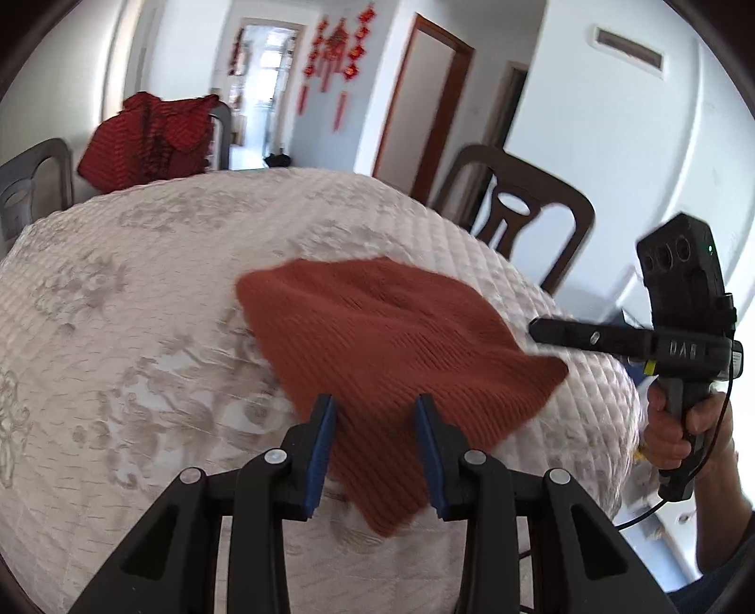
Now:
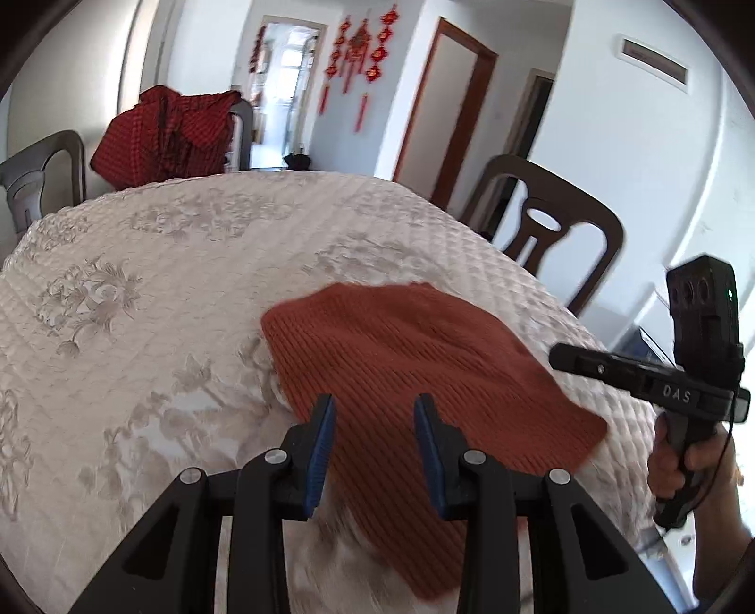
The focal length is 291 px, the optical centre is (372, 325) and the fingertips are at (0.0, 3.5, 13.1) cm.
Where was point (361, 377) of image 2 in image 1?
[326, 334]
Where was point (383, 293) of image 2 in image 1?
[343, 267]
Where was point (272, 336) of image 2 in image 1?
[247, 306]
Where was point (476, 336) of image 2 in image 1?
[430, 301]
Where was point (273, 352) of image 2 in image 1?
[248, 319]
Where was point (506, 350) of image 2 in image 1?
[463, 314]
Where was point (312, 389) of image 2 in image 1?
[283, 348]
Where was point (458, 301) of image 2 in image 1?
[413, 270]
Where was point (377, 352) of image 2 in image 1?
[340, 313]
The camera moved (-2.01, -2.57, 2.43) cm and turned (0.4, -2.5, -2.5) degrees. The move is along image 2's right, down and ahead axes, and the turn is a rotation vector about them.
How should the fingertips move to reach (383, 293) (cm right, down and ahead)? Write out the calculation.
Same point in image 1: (343, 267)
Lens distortion: small
With the camera's turn undone = (343, 267) rotated by (-0.4, 2.5, 2.5) degrees = (358, 268)
Disparity in x = 358 − 383 = -25 px
Pixels from centre = 358 − 372 = -14 px
Depth = (focal length × move right − pixels from centre × move ahead) ÷ disparity = (291 × (-2.01) − (-14) × 2.43) ÷ (-25) = (-584.91 − (-34.02)) ÷ (-25) = -550.89 ÷ (-25) = 22.0 cm
Right of the camera = (x − centre x) × depth ÷ focal length = (383 − 372) × 22.0 ÷ 291 = 0.8 cm
Down from the camera = (y − centre y) × depth ÷ focal length = (293 − 325) × 22.0 ÷ 291 = -2.4 cm
From the fingertips = (right, down, depth) − fingertips = (0.8, -2.4, 22.0) − (0.0, 3.5, 13.1) = (0.8, -5.9, 8.9) cm
Between the fingers? no
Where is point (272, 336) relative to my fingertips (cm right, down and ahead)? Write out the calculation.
Same point in image 1: (247, 306)
Lens distortion: too large to triangulate
Depth by eye ≈ 17.7 cm
Right of the camera ≈ -6.3 cm
Down from the camera ≈ 0.7 cm
From the fingertips = (right, down, depth) − fingertips = (-6.3, 0.7, 17.7) − (0.0, 3.5, 13.1) = (-6.3, -2.8, 4.6) cm
Between the fingers? no
